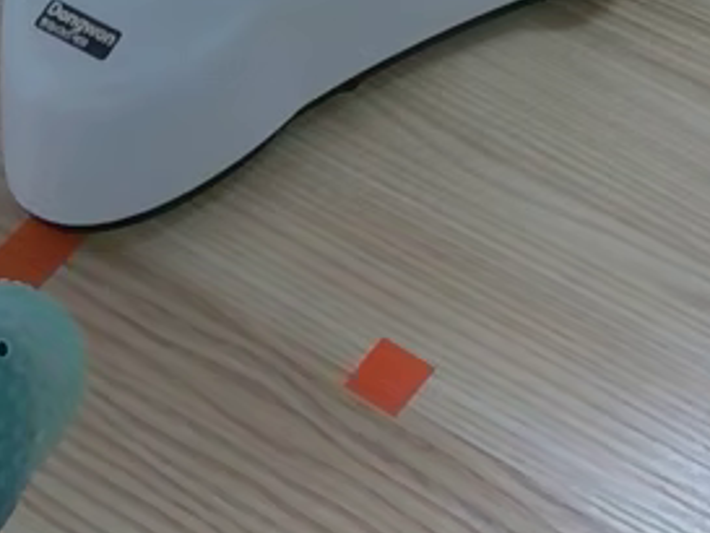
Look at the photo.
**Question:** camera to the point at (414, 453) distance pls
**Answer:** 288 mm.

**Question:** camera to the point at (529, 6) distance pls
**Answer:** 374 mm.

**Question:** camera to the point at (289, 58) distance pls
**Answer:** 312 mm.

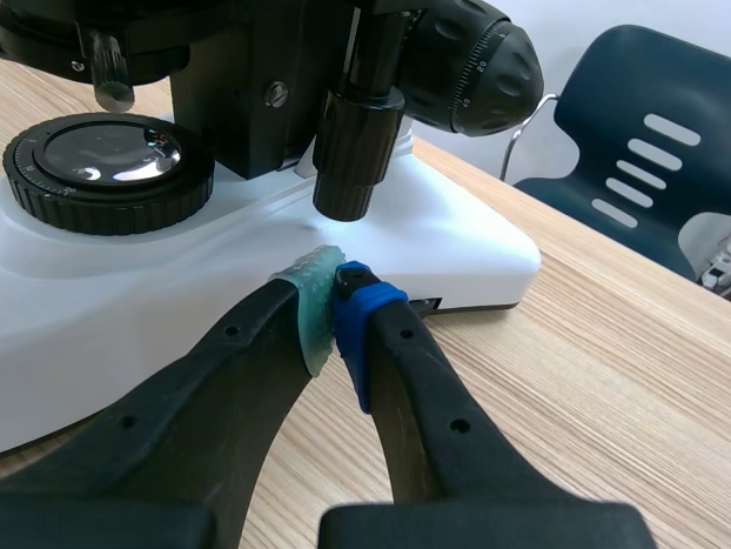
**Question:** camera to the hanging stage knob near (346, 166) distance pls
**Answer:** 152 mm.

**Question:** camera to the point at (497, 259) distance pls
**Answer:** 238 mm.

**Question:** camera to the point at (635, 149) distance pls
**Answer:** 928 mm.

